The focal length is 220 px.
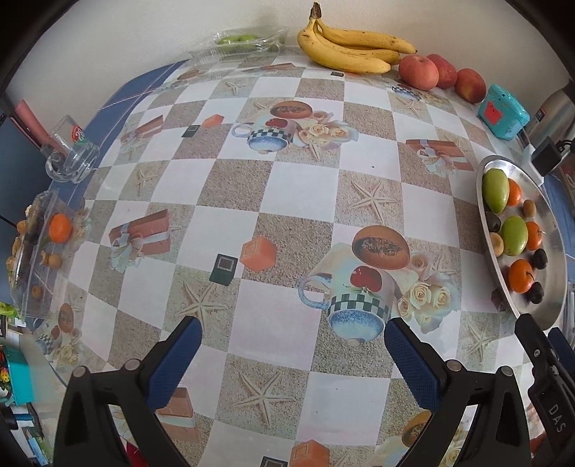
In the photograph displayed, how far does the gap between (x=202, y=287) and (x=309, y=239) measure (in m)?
0.10

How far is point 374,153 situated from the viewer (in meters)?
0.21

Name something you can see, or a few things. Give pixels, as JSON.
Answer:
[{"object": "clear tray", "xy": [32, 252]}]

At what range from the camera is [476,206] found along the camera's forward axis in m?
0.19

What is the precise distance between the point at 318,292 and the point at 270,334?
0.05 metres

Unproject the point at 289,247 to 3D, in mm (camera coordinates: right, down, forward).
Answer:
(-2, -4, 183)

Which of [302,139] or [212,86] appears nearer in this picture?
[302,139]

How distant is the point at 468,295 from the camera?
6.24 inches

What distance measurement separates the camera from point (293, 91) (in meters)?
0.25

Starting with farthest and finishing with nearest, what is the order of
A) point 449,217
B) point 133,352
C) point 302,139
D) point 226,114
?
point 226,114, point 302,139, point 449,217, point 133,352

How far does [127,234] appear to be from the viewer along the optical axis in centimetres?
19.8

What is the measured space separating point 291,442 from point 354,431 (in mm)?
51

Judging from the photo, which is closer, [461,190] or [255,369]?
[255,369]

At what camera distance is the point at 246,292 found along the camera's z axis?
0.565 feet

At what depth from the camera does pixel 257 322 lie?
0.17 meters

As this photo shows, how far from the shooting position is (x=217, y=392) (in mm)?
147

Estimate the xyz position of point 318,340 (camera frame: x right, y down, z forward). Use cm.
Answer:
(2.1, 6.7, 15.8)

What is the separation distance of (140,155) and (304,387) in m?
0.34
